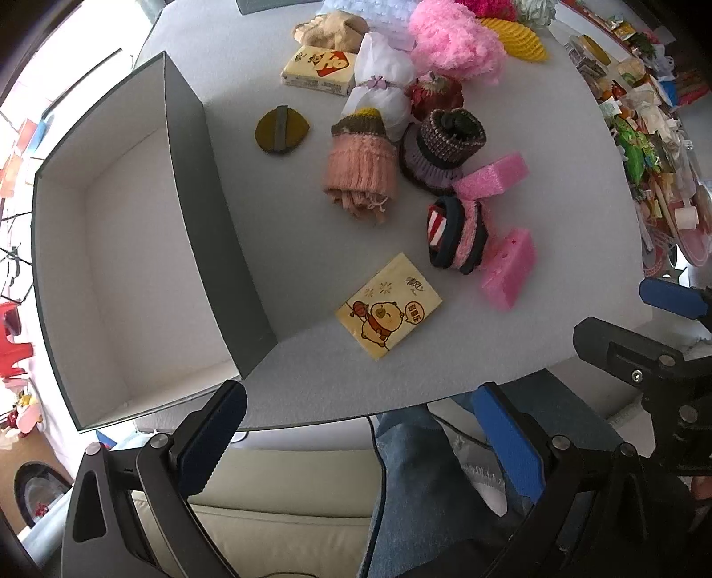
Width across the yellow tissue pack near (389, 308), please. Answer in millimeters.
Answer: roughly 73 millimeters
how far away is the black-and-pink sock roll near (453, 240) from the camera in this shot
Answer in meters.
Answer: roughly 0.190 meters
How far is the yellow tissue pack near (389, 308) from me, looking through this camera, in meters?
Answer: roughly 0.216 meters
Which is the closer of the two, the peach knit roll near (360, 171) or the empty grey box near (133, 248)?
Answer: the peach knit roll
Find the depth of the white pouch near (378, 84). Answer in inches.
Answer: roughly 6.7 inches
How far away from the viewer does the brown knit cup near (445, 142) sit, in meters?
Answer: roughly 0.165 meters
